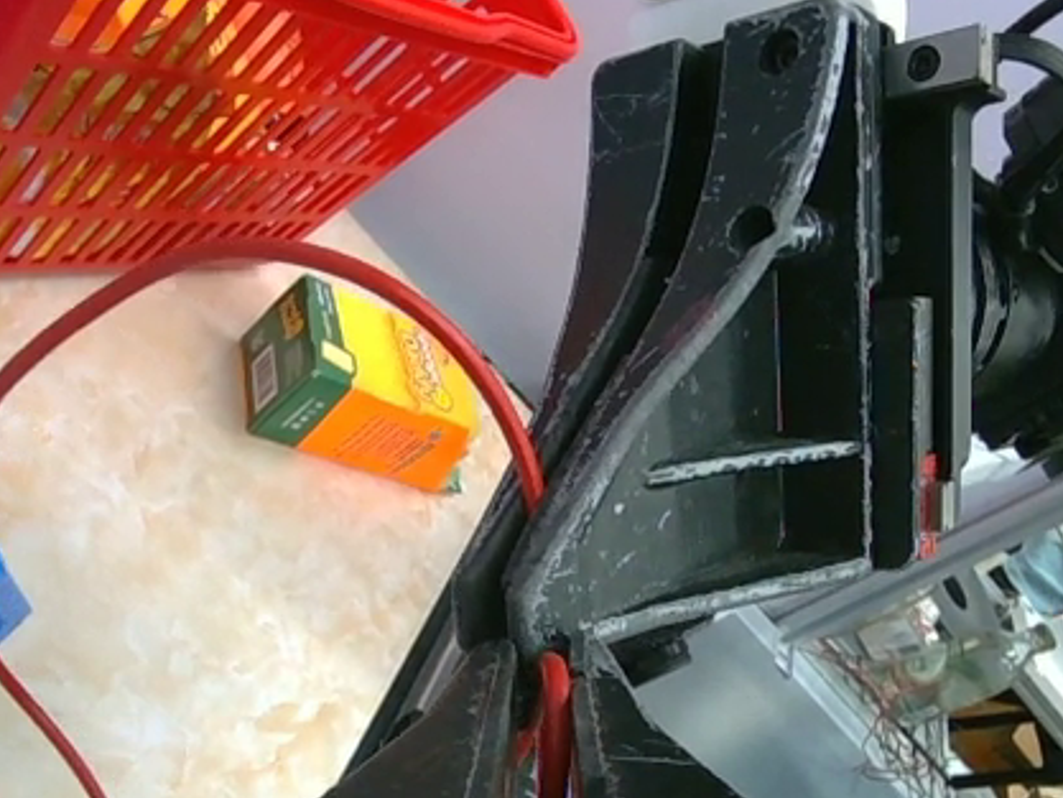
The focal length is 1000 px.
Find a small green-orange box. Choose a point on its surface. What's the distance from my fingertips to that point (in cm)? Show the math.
Where the fingertips would meet: pixel (541, 663), depth: about 14.9 cm
Small green-orange box: pixel (350, 386), depth: about 54.0 cm
Ahead = object depth - fingertip depth = 54.0 - 14.9 = 39.1 cm
Right of the fingertips: about -10.1 cm
Down from the fingertips: about -9.9 cm
Total distance = sqrt(ahead^2 + right^2 + down^2) = sqrt(39.1^2 + (-10.1)^2 + (-9.9)^2) = 41.6 cm
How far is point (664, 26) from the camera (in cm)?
20.8
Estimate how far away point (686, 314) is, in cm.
16.2
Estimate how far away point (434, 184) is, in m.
0.763
